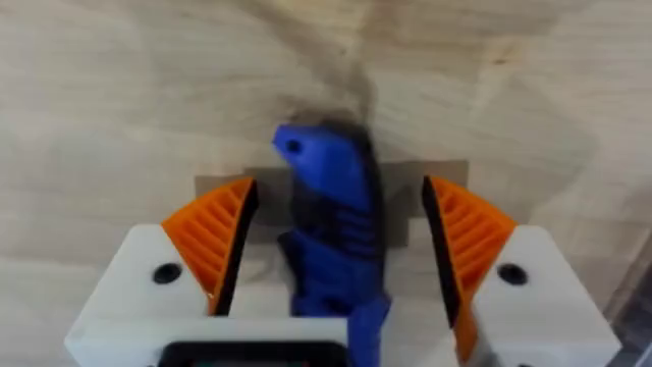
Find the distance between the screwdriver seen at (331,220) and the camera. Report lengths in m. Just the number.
0.189
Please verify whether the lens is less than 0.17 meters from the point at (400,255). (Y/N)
N.
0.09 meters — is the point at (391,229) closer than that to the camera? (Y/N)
N.
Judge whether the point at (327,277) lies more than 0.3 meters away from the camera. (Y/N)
N.
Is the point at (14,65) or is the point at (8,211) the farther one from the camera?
point at (8,211)
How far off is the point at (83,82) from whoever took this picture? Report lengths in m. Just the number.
0.183
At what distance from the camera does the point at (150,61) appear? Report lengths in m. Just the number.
0.181
